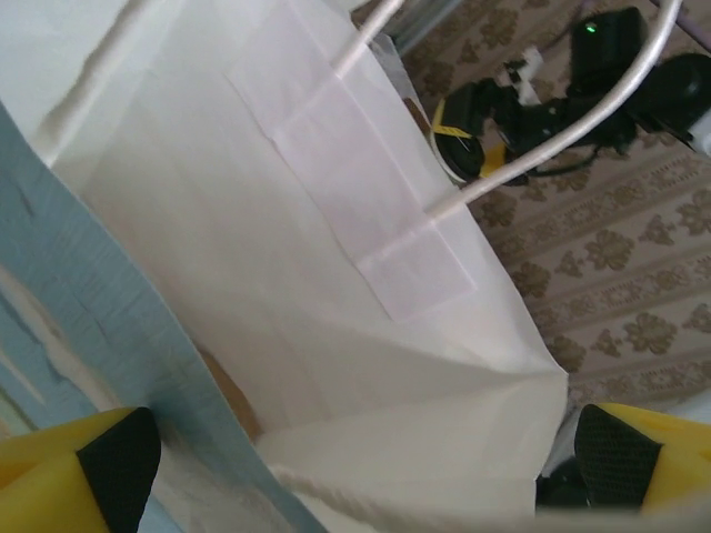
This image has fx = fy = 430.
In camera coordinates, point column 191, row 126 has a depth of 21 centimeters.
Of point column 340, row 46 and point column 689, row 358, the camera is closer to point column 340, row 46.
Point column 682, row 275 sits 62 centimeters from the camera.
